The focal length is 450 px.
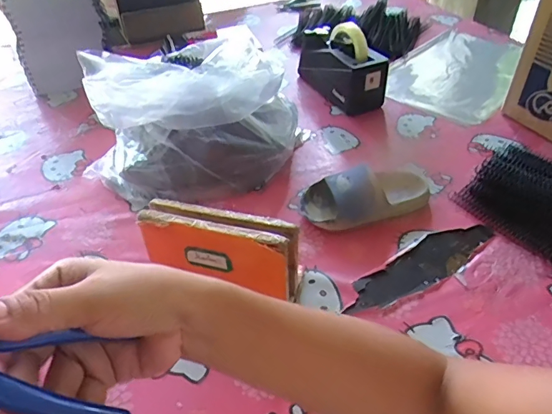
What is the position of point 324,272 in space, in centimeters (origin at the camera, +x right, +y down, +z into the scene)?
(5.8, 7.9, 53.4)

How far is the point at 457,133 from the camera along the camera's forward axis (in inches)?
29.74

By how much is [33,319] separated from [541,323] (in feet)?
1.558

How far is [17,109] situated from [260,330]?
80.9 cm

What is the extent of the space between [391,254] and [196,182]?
27.5cm

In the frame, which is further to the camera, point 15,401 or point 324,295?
point 324,295

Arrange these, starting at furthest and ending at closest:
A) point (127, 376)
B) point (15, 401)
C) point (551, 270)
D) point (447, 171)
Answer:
point (447, 171) → point (551, 270) → point (127, 376) → point (15, 401)

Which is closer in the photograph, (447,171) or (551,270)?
(551,270)

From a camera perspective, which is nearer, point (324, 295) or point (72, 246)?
point (324, 295)

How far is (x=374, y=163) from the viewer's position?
2.329 feet

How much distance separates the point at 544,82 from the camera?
0.698 m

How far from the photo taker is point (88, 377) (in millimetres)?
247

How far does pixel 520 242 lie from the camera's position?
54.7 cm

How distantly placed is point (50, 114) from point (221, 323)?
73.7 cm

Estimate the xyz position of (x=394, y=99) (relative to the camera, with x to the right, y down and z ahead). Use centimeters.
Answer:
(22.7, -20.6, 85.3)

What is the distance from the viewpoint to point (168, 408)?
0.411 m

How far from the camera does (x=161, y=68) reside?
20.14 inches

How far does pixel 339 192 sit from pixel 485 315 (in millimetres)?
221

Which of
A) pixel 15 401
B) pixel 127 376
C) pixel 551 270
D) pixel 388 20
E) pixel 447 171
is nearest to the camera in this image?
pixel 15 401

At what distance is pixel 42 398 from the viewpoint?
0.209 metres

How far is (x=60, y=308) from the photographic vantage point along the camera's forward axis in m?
0.211

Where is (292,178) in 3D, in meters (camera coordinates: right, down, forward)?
(0.025, -0.043, 0.672)

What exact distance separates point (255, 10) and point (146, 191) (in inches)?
36.56
